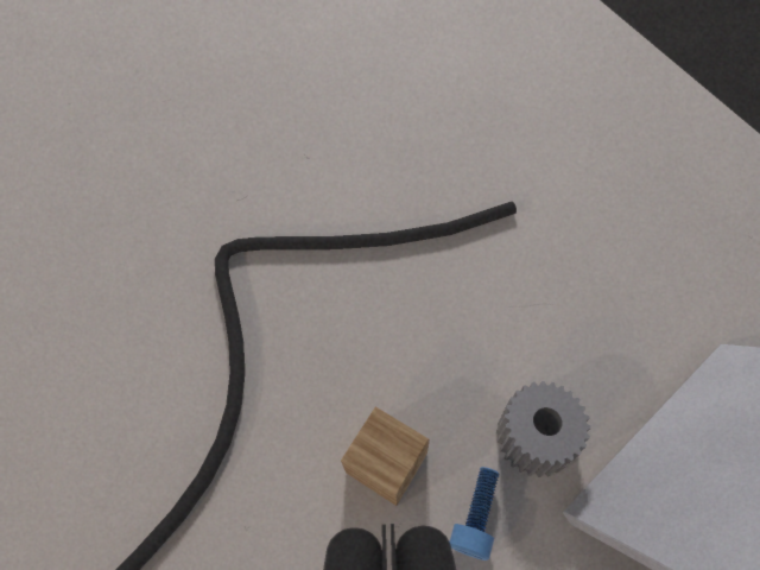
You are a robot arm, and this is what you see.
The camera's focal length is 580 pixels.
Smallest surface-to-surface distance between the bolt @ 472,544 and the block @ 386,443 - 2.1 cm
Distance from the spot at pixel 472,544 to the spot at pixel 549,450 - 4.3 cm
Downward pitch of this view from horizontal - 61 deg
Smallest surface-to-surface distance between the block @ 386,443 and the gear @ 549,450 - 2.9 cm
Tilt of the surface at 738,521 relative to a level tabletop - 55 deg
